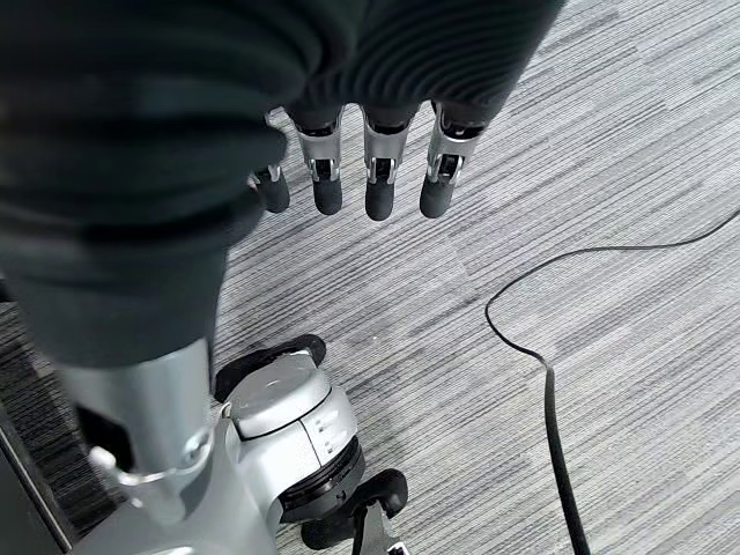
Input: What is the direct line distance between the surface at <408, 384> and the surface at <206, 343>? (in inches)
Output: 20.8in
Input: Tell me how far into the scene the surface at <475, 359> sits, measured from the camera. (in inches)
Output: 22.8in
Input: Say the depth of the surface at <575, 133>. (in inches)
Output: 23.0in
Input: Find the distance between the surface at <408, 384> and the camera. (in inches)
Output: 22.5in
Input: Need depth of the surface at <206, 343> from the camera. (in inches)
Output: 2.9in
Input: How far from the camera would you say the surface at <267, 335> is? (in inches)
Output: 21.8in
